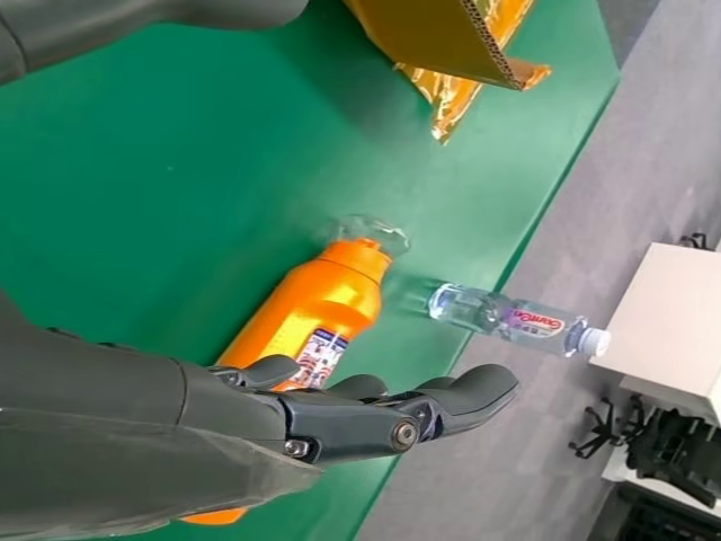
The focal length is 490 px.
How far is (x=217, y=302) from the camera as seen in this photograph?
38.0cm

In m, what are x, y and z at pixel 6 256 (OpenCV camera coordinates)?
(-0.204, -0.008, 0.278)

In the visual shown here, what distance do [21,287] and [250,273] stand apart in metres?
0.154

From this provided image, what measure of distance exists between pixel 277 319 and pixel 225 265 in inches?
2.32

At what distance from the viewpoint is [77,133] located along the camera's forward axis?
0.285m

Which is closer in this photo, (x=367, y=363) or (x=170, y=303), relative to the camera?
(x=170, y=303)

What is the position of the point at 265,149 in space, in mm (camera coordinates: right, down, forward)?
(-72, -92, 371)

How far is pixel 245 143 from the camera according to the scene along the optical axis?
0.358 meters

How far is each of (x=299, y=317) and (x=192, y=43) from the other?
0.209 metres

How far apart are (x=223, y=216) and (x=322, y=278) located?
0.091 metres

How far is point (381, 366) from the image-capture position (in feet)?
1.755

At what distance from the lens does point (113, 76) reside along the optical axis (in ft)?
0.947

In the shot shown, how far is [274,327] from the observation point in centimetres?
38.8

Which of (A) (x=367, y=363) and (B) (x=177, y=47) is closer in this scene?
(B) (x=177, y=47)

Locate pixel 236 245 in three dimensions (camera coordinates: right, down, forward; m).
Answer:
(-0.096, -0.020, 0.376)

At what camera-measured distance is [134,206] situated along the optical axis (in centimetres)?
31.8

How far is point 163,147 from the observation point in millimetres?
321

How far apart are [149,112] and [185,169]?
0.043m

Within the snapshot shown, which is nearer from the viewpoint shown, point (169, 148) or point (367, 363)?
point (169, 148)

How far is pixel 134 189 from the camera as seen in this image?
31.5 centimetres
